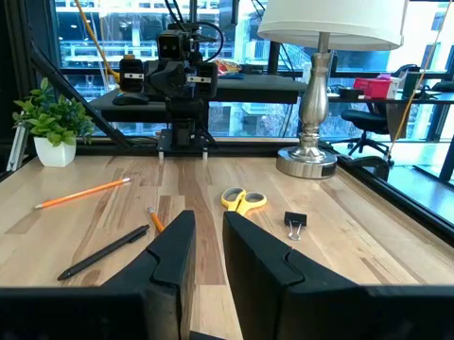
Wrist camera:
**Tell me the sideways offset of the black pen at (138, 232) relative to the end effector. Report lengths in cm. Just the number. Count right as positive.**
-7.5

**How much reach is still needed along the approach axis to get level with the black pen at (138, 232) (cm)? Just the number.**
27.8

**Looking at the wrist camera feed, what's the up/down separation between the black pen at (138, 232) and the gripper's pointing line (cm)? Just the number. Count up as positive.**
-17.5

